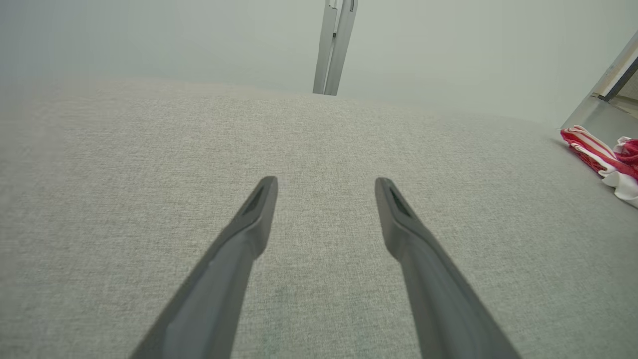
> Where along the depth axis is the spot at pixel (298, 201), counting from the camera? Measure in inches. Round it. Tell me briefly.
The depth of the spot at pixel (298, 201) is 8 in.
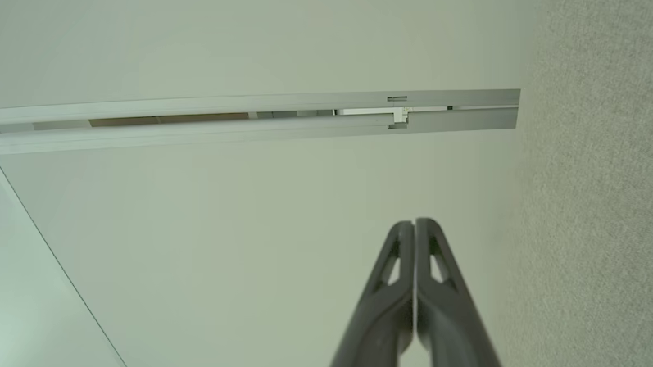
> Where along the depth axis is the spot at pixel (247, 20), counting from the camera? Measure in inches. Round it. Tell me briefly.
The depth of the spot at pixel (247, 20) is 27 in.
